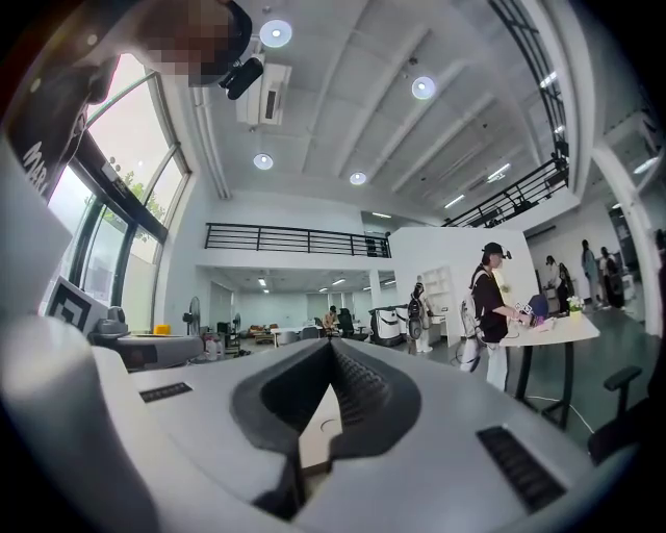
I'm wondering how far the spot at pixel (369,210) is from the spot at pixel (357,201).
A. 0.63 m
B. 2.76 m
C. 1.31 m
A
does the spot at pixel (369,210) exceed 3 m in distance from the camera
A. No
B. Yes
B
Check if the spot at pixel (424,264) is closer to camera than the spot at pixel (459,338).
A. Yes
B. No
B
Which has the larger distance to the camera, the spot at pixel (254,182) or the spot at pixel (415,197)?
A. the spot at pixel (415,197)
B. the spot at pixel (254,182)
A
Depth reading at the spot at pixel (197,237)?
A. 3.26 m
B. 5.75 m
A
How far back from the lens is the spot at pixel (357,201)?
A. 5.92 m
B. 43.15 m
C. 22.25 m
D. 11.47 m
A
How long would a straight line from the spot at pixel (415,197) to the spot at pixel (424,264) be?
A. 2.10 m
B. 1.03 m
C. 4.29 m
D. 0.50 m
C
